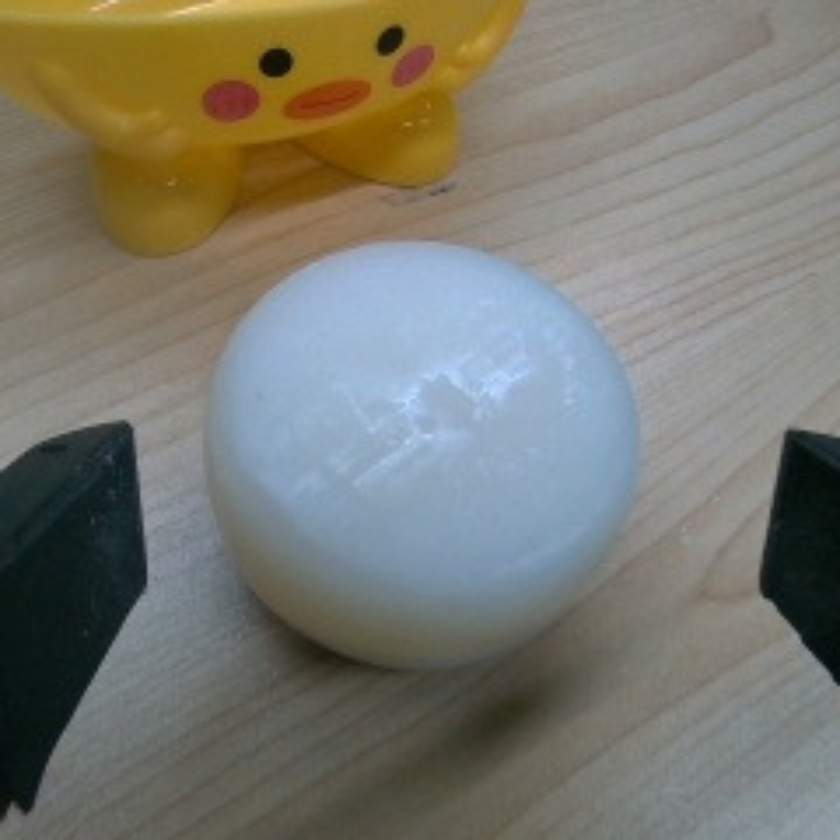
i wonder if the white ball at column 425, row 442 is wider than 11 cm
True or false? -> False.
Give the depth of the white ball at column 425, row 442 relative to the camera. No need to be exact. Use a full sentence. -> The white ball at column 425, row 442 appears at a camera distance of 10 cm.
